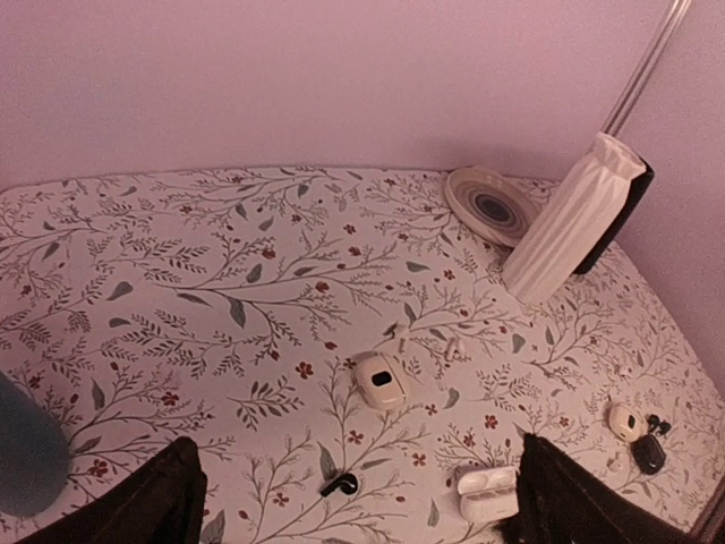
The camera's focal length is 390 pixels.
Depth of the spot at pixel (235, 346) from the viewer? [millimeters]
The spot at pixel (235, 346) sits 349 millimeters from the camera.

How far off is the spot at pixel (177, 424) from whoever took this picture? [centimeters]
From where the picture was taken, the spot at pixel (177, 424) is about 28 centimeters away.

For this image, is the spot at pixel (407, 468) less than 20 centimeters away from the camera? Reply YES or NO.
NO

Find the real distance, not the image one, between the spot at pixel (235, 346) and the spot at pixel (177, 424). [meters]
Straight-line distance, the spot at pixel (235, 346) to the spot at pixel (177, 424): 0.09 meters.

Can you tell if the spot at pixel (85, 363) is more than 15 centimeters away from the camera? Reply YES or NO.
YES

